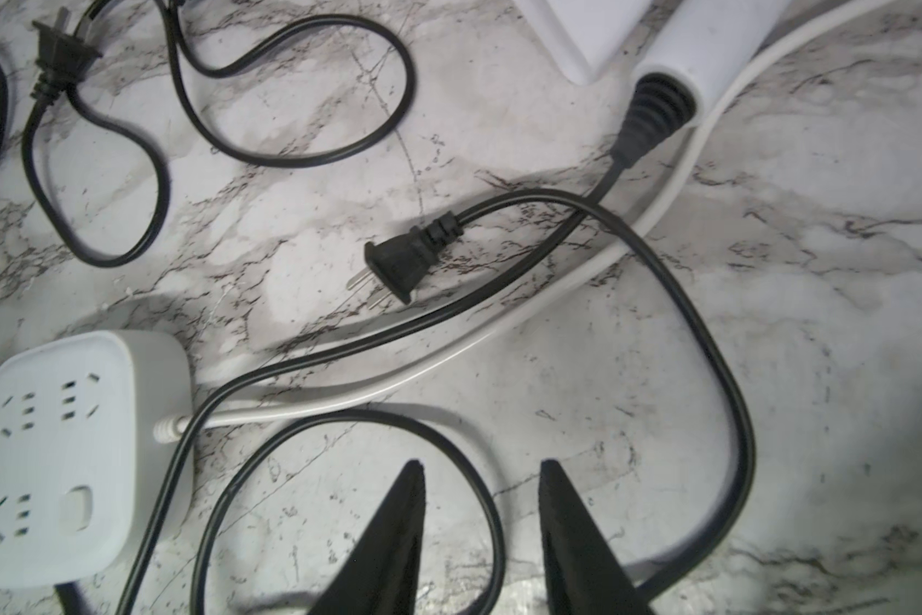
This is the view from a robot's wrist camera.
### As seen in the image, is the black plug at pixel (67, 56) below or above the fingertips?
In the image, the black plug at pixel (67, 56) is above the fingertips.

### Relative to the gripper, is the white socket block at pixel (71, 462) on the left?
yes

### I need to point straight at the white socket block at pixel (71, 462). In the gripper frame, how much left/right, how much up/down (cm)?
The sideways and vertical offset from the gripper's axis to the white socket block at pixel (71, 462) is 18 centimeters left and 5 centimeters down.

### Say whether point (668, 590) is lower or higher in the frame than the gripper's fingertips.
In the frame, point (668, 590) appears lower than the gripper's fingertips.

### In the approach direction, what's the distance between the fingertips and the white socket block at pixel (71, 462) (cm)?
Around 5 centimeters forward.

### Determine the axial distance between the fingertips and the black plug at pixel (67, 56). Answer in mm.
Estimated 208 millimeters.

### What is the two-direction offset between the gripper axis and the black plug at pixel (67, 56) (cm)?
To line the gripper up with the black plug at pixel (67, 56) in its own frame, it should move 27 centimeters left and 10 centimeters up.

